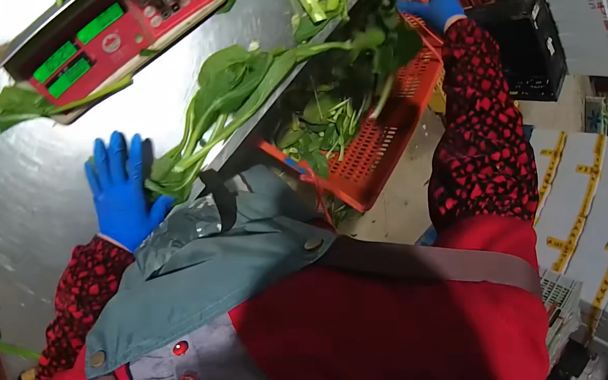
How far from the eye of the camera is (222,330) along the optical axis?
19.7 cm

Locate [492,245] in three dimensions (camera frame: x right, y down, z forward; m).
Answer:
(0.141, 0.046, 0.203)

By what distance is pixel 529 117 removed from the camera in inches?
69.00

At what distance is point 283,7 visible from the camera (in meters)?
0.427

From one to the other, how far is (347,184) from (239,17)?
1.744 ft

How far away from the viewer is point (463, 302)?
171mm

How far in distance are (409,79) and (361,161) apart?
0.276 meters

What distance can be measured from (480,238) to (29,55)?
0.491 m

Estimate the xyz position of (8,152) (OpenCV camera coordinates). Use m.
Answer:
(-0.429, -0.037, 0.311)

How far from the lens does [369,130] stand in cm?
88.8

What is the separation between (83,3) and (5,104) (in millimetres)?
203

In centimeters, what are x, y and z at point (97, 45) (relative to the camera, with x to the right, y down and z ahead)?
(-25.4, -17.6, 30.1)

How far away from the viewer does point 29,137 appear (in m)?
0.326

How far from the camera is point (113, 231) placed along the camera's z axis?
37.4 centimetres

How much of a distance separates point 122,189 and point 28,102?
0.176 metres

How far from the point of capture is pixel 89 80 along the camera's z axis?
0.322 metres

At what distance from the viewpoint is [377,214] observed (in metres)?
1.539
